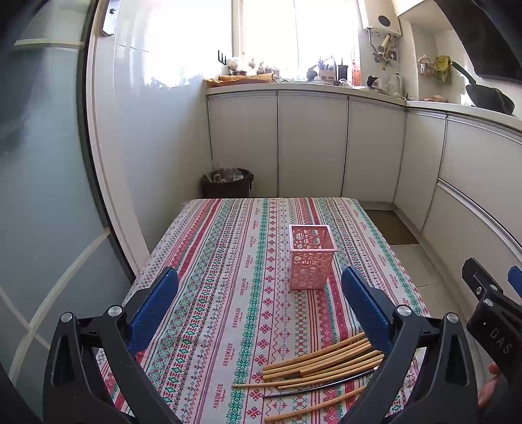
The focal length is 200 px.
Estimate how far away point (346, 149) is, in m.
1.05
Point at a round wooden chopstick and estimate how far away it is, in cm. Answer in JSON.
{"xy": [359, 336], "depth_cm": 24.6}
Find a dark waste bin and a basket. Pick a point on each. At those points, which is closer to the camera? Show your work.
Dark waste bin: pixel (238, 189), depth ~ 98.6 cm
Basket: pixel (303, 270), depth ~ 32.9 cm
Compare the depths: 32.9 < 98.6
Answer: basket
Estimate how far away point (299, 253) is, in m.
0.31
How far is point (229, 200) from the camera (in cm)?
68.0
